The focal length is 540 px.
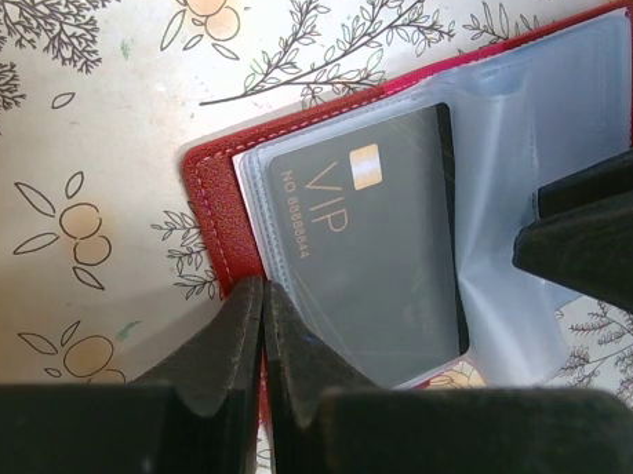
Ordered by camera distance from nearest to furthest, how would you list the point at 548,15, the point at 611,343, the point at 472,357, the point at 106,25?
the point at 106,25 < the point at 548,15 < the point at 472,357 < the point at 611,343

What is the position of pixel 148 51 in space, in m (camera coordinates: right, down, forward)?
(-0.039, -0.043, 0.121)

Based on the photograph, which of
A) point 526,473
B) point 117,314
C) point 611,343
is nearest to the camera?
point 526,473

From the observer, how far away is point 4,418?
3.1cm

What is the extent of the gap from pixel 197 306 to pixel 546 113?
12.3 centimetres

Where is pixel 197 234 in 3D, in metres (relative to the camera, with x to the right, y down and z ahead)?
(-0.031, -0.001, 0.140)

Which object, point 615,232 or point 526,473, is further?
point 615,232

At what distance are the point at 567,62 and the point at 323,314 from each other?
109mm

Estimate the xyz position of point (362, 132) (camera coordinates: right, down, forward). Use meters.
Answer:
(0.012, -0.028, 0.147)

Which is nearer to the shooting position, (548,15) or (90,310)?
(90,310)

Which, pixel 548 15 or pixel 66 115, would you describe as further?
pixel 548 15

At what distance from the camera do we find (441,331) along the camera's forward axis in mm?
181

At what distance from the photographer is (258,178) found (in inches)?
5.41

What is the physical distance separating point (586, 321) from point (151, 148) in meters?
0.192

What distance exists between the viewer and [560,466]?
0.032 m

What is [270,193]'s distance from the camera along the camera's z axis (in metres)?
0.140

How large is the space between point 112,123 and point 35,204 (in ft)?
0.085

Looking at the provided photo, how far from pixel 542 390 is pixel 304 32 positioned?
120mm

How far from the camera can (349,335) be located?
165mm

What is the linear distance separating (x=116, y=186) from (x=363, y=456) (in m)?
0.110

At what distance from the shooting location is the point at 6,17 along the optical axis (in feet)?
0.345

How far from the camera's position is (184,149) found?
0.132 m

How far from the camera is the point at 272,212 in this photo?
142mm
